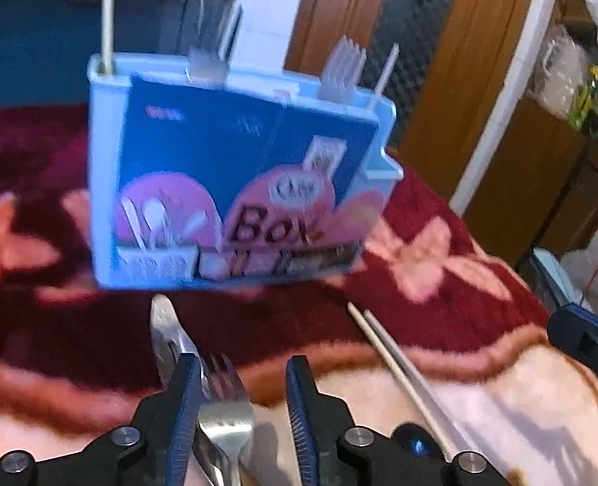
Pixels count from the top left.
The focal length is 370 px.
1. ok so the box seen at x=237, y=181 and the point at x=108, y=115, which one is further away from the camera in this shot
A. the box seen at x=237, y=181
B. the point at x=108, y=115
A.
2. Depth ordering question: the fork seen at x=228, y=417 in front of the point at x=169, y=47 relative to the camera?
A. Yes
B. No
A.
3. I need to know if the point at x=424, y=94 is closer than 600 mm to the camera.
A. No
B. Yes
A.
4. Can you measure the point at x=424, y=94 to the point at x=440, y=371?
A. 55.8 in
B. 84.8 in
A.
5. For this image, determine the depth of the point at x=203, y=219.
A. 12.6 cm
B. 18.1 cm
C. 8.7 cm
B.
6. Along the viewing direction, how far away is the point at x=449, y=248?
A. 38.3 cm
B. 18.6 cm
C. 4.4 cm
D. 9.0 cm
A.
